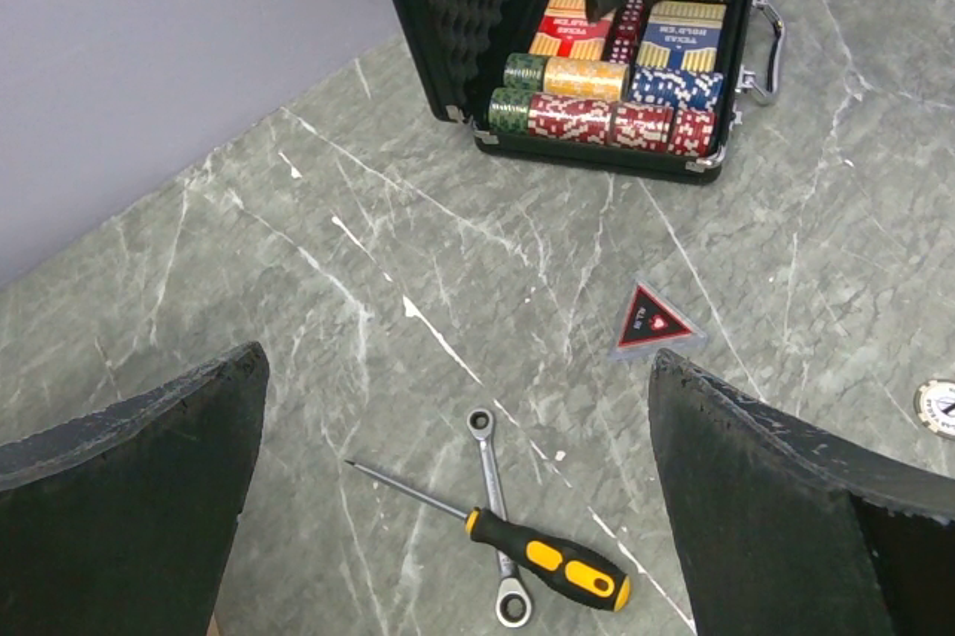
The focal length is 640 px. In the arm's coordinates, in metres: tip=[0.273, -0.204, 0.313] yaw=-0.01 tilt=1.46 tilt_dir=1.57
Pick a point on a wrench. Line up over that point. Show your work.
Wrench: at (513, 607)
Going straight down, the gripper lands at: (543, 563)
Error right in the picture: about -0.022 m
Error up in the picture: about -0.019 m
Picture right, in the arm's axes = (cos(yaw), sin(yaw)) = (cos(-0.01), sin(-0.01)) = (1.000, -0.010)
Picture up, in the arm's axes = (-sin(yaw), cos(yaw)) = (0.010, 1.000)
Move = error right * picture right + error up * picture up = -0.022 * (1.000, -0.010) + (-0.019) * (0.010, 1.000) = (-0.022, -0.019) m
Goal = tip + move = (0.273, -0.204) + (-0.022, -0.019) = (0.251, -0.223) m
Distance to move = sqrt((-0.022)^2 + (-0.019)^2) = 0.029 m
Already lined up (within 0.02 m)? 0.029 >= 0.02, so no
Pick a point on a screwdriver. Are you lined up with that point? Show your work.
Screwdriver: at (574, 569)
Going straight down, the gripper lands at: (543, 563)
Error right in the picture: about 0.017 m
Error up in the picture: about -0.004 m
Picture right, in the arm's axes = (cos(yaw), sin(yaw)) = (cos(-0.01), sin(-0.01)) = (1.000, -0.010)
Picture up, in the arm's axes = (-sin(yaw), cos(yaw)) = (0.010, 1.000)
Move = error right * picture right + error up * picture up = 0.017 * (1.000, -0.010) + (-0.004) * (0.010, 1.000) = (0.017, -0.004) m
Goal = tip + move = (0.273, -0.204) + (0.017, -0.004) = (0.290, -0.208) m
Distance to move = sqrt(0.017^2 + (-0.004)^2) = 0.017 m
Lined up (within 0.02 m)? 0.017 < 0.02, so yes
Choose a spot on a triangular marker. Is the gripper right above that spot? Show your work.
Triangular marker: at (653, 327)
Going straight down, the gripper lands at: (543, 563)
Error right in the picture: about 0.084 m
Error up in the picture: about 0.160 m
Picture right, in the arm's axes = (cos(yaw), sin(yaw)) = (cos(-0.01), sin(-0.01)) = (1.000, -0.010)
Picture up, in the arm's axes = (-sin(yaw), cos(yaw)) = (0.010, 1.000)
Move = error right * picture right + error up * picture up = 0.084 * (1.000, -0.010) + 0.160 * (0.010, 1.000) = (0.086, 0.159) m
Goal = tip + move = (0.273, -0.204) + (0.086, 0.159) = (0.359, -0.045) m
Distance to move = sqrt(0.086^2 + 0.159^2) = 0.181 m
Lined up (within 0.02 m)? 0.181 >= 0.02, so no
